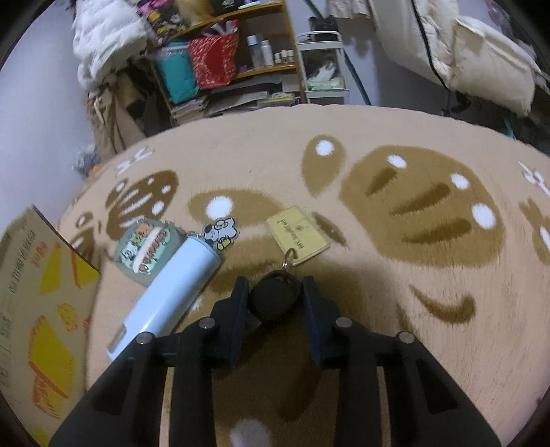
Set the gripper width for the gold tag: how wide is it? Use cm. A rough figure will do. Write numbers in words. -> three centimetres
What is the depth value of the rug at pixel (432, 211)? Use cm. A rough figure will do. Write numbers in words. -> thirteen centimetres
